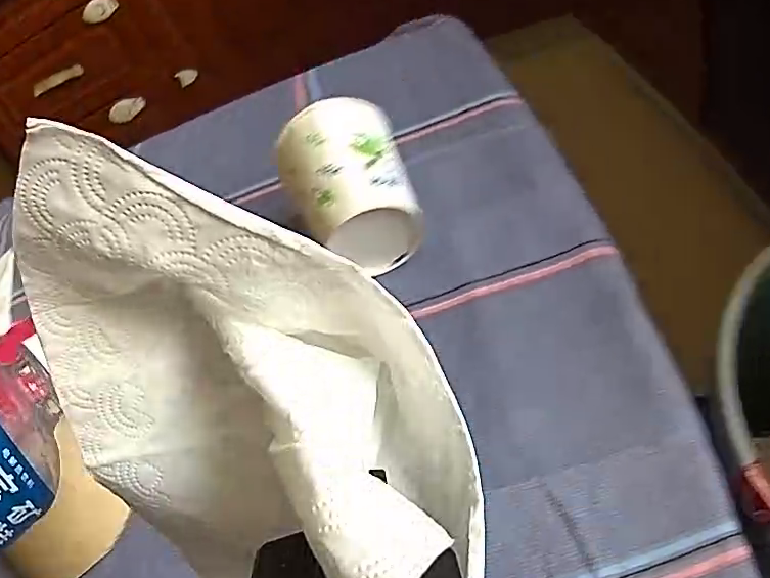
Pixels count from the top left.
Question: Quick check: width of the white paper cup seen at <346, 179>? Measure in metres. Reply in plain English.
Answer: A gripper closing on the white paper cup seen at <346, 179> needs an opening of about 0.060 metres.

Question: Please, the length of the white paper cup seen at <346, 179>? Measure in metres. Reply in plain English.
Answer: Judging from the image, the white paper cup seen at <346, 179> is about 0.102 metres long.

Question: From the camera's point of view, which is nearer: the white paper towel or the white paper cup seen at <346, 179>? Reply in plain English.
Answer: Of the white paper towel and the white paper cup seen at <346, 179>, the camera is closer to the white paper towel.

